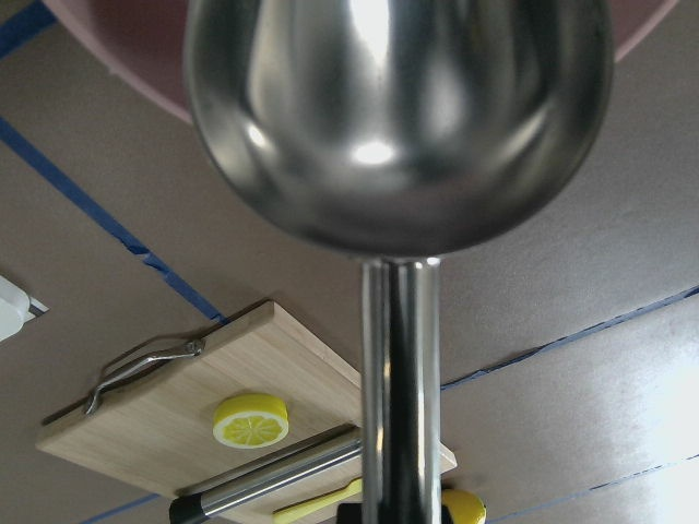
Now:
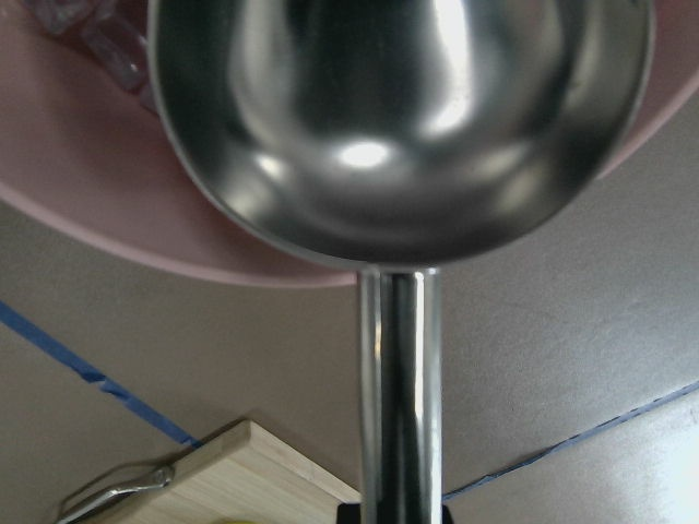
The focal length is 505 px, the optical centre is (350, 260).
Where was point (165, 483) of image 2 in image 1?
[196, 353]
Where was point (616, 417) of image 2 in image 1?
[601, 323]
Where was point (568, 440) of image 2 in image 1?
[556, 341]
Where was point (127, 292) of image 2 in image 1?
[172, 169]
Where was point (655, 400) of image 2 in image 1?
[638, 308]
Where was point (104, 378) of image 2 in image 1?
[147, 252]
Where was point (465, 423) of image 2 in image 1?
[464, 318]
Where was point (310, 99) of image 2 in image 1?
moved
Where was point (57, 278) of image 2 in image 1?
[111, 152]
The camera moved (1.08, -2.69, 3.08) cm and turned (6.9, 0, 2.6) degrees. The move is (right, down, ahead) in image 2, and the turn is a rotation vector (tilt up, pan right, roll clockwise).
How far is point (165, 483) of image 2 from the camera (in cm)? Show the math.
In image 1: (196, 353)
Lens distortion: small
Without the rotation = (196, 353) rotated by (-6.9, 0, -2.6) degrees = (197, 425)
Shift in y = 425 - 483 = -58 px
Pixels from centre = 425 - 260 = 165 px
Depth = (focal length * move down - pixels from centre * move ahead) / shift = (505 * (-2.69) - 165 * 3.08) / (-58) = (-1358.45 - 508.2) / (-58) = -1866.65 / (-58) = 32.2 cm
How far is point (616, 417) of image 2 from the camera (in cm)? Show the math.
In image 1: (601, 323)
Lens distortion: small
Without the rotation = (601, 323) rotated by (-6.9, 0, -2.6) degrees = (610, 374)
Shift in y = 374 - 417 = -43 px
Pixels from centre = 374 - 260 = 114 px
Depth = (focal length * move down - pixels from centre * move ahead) / shift = (505 * (-2.69) - 114 * 3.08) / (-43) = (-1358.45 - 351.12) / (-43) = -1709.57 / (-43) = 39.8 cm
